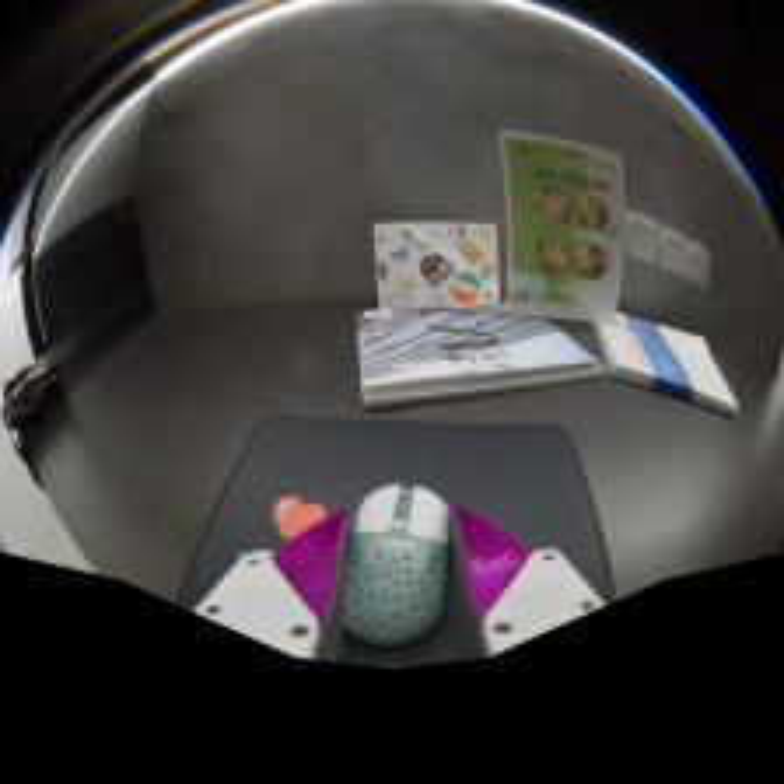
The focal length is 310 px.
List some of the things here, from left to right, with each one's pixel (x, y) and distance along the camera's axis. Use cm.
1. white book: [407, 355], 36.1 cm
2. black mouse pad: [530, 481], 21.7 cm

